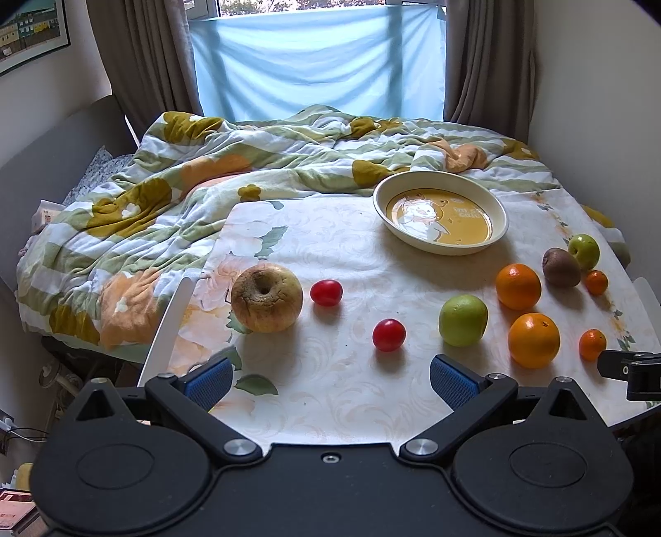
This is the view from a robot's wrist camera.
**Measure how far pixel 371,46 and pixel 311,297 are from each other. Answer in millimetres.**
Approx. 1483 millimetres.

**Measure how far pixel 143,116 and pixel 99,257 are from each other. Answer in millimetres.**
Approx. 1004 millimetres.

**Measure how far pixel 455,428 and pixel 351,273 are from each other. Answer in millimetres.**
Approx. 305 millimetres.

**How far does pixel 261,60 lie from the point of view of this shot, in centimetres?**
Approx. 122.1 centimetres.

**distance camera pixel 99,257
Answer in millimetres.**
Approx. 701 millimetres.

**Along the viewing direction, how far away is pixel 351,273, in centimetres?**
Approx. 36.8 centimetres.

